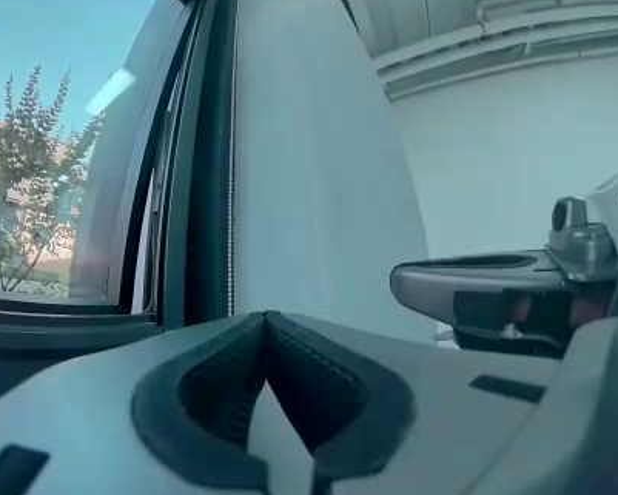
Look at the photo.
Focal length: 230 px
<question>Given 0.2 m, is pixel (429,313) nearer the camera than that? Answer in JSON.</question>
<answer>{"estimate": true}</answer>
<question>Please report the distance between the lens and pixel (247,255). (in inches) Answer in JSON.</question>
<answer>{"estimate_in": 11.7}</answer>
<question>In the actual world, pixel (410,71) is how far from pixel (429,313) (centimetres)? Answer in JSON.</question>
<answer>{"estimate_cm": 183.8}</answer>
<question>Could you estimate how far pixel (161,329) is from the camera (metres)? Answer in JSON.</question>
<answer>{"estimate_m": 0.226}</answer>
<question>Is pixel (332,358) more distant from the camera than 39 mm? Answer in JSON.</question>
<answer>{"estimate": true}</answer>
